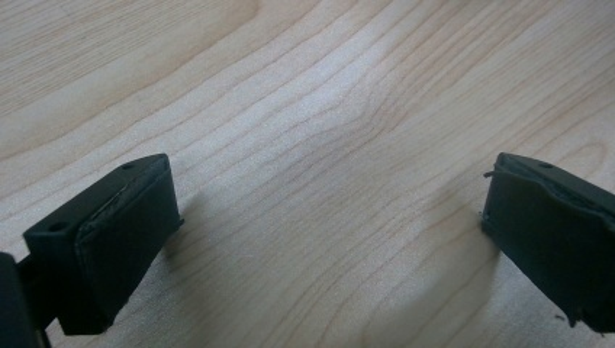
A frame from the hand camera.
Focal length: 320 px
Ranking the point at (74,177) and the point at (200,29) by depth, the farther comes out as the point at (200,29).
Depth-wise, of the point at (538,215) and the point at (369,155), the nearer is the point at (538,215).
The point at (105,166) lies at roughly 10.3 centimetres from the camera.
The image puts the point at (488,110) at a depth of 11.1 centimetres.
